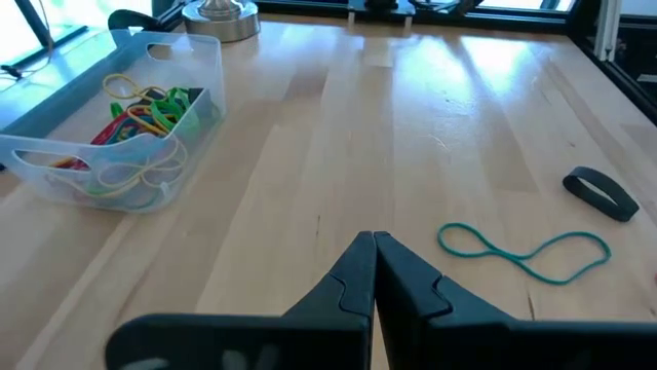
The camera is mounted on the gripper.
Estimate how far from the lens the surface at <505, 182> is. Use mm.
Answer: Roughly 330 millimeters
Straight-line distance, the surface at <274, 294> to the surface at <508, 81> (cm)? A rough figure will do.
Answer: Roughly 45 centimeters
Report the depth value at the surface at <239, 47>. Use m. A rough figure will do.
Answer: Roughly 0.53 meters
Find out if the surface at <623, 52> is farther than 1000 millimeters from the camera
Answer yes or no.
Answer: No
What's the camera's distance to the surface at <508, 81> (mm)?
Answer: Roughly 481 millimeters
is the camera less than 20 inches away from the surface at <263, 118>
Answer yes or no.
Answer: Yes
